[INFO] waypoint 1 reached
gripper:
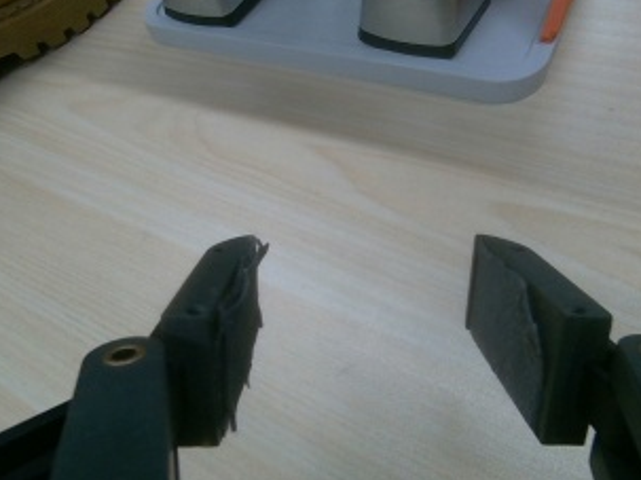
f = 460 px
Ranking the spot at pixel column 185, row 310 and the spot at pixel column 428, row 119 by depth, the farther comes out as the spot at pixel column 428, row 119.
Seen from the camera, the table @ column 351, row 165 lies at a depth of 20 cm.
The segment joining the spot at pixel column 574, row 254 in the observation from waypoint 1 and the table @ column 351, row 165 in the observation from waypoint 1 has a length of 9 cm.
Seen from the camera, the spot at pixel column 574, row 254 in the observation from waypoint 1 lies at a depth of 16 cm.
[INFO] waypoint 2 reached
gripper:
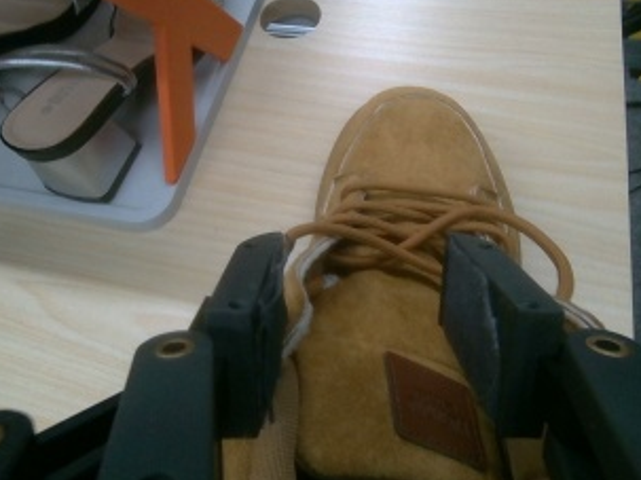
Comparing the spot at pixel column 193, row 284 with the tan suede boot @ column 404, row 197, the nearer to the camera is the tan suede boot @ column 404, row 197.
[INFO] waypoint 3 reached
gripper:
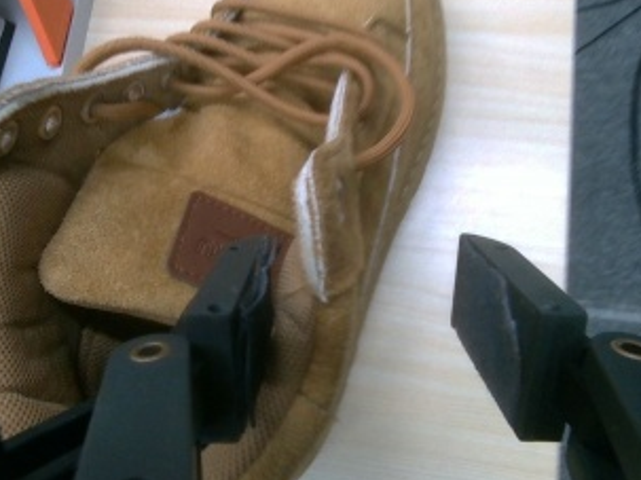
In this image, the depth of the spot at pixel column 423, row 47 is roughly 19 cm.
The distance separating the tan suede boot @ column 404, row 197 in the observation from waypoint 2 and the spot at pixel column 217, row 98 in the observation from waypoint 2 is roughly 18 cm.
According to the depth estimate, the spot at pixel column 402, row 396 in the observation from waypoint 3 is 22 cm from the camera.
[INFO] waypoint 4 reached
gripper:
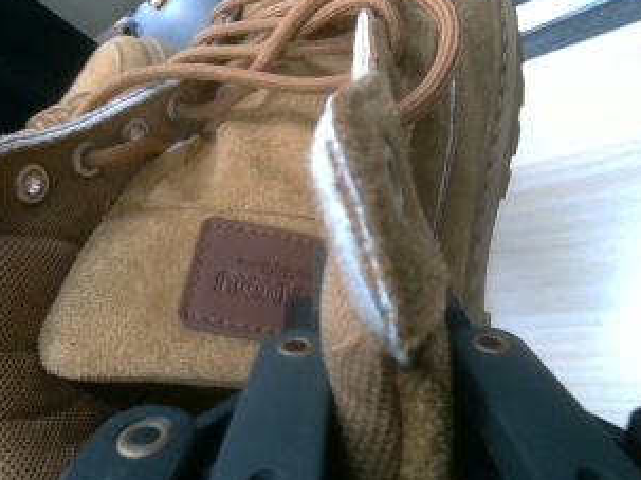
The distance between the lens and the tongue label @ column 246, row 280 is 11 cm.
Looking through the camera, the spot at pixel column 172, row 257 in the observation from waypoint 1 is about 19 cm away.
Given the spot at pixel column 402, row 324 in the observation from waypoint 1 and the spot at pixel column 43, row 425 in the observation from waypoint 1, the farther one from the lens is the spot at pixel column 402, row 324 in the observation from waypoint 1.
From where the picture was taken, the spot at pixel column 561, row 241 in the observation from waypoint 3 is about 22 cm away.
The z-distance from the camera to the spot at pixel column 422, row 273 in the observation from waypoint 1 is 17 cm.
